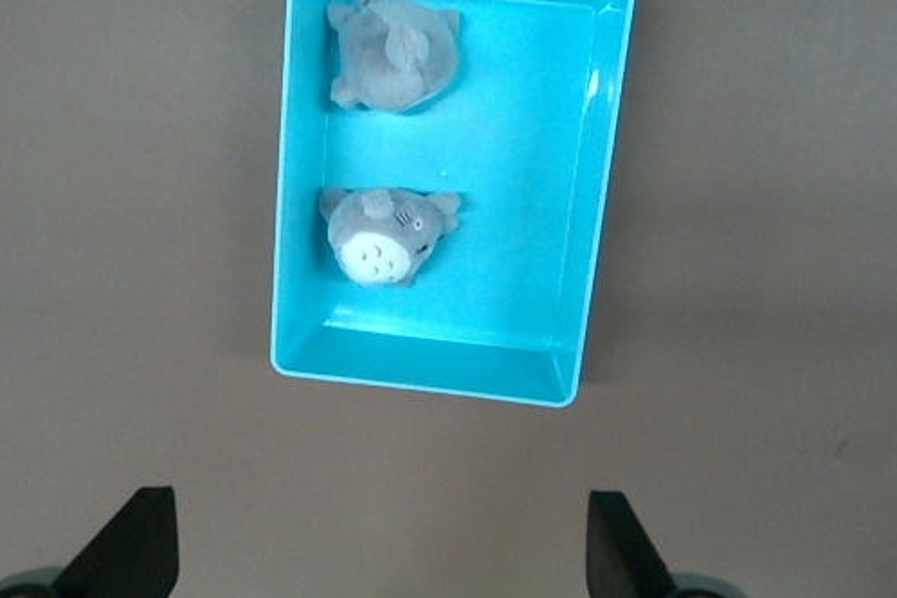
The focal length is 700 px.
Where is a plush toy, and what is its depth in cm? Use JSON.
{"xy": [386, 231], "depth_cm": 55.6}
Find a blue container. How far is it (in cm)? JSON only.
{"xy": [489, 323], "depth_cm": 63.8}
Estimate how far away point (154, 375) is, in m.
0.68
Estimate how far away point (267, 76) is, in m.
0.61
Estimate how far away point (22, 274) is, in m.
0.67
